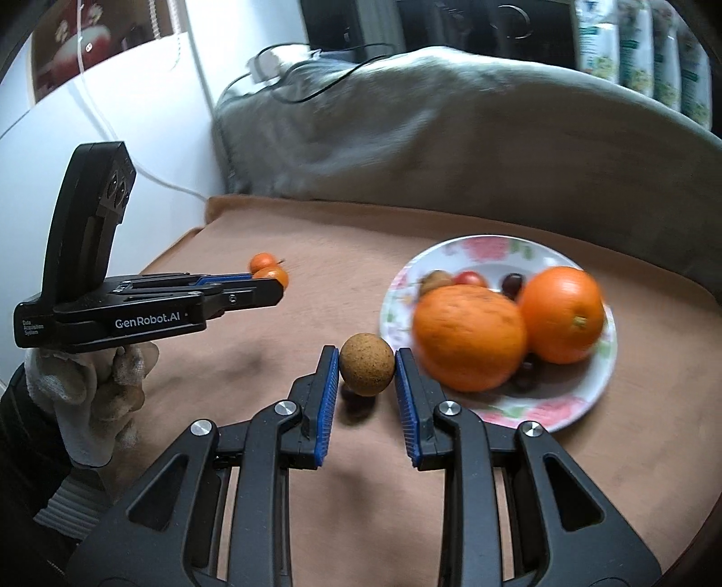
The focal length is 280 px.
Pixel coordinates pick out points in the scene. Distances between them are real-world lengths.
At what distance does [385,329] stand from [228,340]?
6.20 inches

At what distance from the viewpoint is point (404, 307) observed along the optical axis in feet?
0.68

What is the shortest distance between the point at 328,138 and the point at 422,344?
10.36 inches

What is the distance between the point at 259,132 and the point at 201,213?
7.56 inches

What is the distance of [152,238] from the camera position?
36.7cm

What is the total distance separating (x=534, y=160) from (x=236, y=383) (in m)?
0.33

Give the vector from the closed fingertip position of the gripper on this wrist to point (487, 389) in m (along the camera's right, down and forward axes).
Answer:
(0.071, 0.024, 0.014)

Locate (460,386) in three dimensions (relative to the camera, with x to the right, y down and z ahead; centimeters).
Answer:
(5.5, 5.8, 14.4)

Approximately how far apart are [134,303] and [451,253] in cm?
23.2

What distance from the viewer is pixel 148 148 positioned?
30.8 centimetres

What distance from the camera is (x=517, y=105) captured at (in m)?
0.18

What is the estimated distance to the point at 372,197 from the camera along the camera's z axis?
320 millimetres

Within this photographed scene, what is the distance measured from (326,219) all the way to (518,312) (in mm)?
278

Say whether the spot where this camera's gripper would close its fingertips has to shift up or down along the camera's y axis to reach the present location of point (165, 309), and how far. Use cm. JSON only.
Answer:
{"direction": "up", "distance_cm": 2.6}

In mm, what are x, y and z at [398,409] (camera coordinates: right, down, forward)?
(23, 83, 172)

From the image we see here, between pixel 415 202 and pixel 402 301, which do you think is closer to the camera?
pixel 402 301

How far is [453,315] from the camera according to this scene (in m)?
0.14

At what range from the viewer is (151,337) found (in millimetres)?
96

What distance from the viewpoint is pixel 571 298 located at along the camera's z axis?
0.12 metres

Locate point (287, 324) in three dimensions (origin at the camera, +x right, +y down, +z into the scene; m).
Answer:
(-0.069, 0.036, 0.245)

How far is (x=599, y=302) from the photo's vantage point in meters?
0.12

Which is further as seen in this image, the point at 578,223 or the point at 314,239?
the point at 314,239

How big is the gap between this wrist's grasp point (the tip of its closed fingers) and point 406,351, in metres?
0.02

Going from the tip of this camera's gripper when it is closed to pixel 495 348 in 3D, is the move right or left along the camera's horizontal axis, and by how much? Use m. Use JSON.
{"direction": "right", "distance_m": 0.067}

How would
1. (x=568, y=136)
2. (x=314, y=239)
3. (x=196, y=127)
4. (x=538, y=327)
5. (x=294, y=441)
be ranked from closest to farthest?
1. (x=294, y=441)
2. (x=538, y=327)
3. (x=568, y=136)
4. (x=314, y=239)
5. (x=196, y=127)

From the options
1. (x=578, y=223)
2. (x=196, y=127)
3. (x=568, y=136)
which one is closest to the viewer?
(x=568, y=136)

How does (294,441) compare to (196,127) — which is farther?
(196,127)
